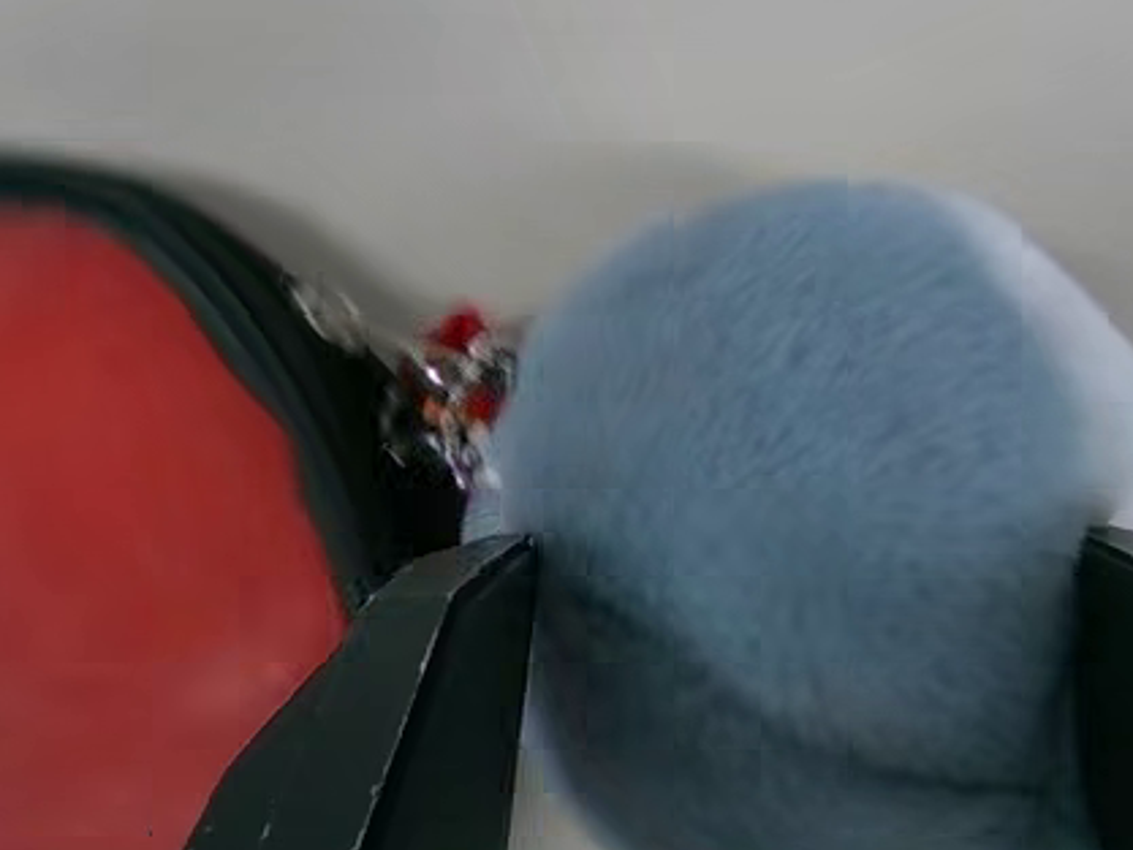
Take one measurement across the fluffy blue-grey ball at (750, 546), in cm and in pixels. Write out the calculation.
True size: about 5.0 cm
Opposite edges: (502, 513), (1073, 590)
Size in the image = sqrt((1073 - 502)^2 + (590 - 513)^2) = 576 px
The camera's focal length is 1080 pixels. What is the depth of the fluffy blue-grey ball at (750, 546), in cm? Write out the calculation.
Distance from the camera = focal length * true size / size in the image = 1080 * 5.0 / 576 = 9.4 cm
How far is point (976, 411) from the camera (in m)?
0.089
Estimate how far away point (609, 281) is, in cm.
10.0
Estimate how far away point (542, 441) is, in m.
0.098
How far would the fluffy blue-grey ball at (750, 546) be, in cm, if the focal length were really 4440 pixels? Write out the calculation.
Distance from the camera = focal length * true size / size in the image = 4440 * 5.0 / 576 = 38.5 cm
